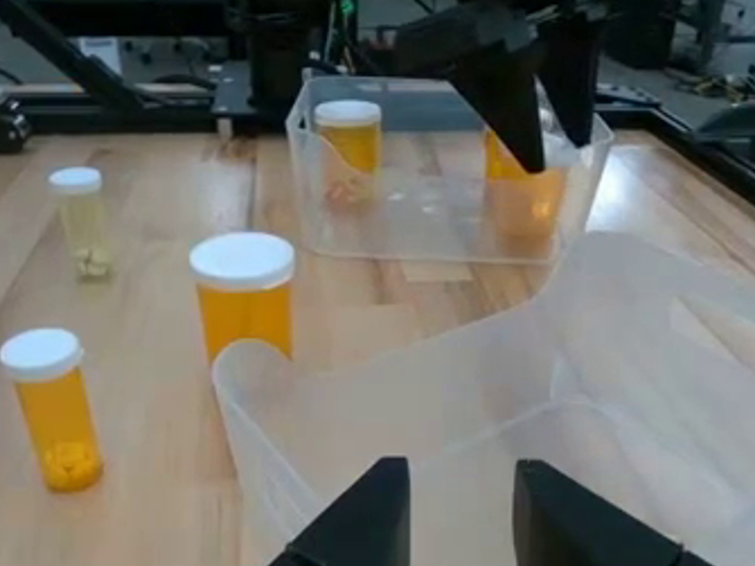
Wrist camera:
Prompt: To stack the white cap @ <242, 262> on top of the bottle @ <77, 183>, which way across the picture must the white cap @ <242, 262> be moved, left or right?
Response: left

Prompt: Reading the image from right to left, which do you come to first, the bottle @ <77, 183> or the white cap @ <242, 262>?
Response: the white cap

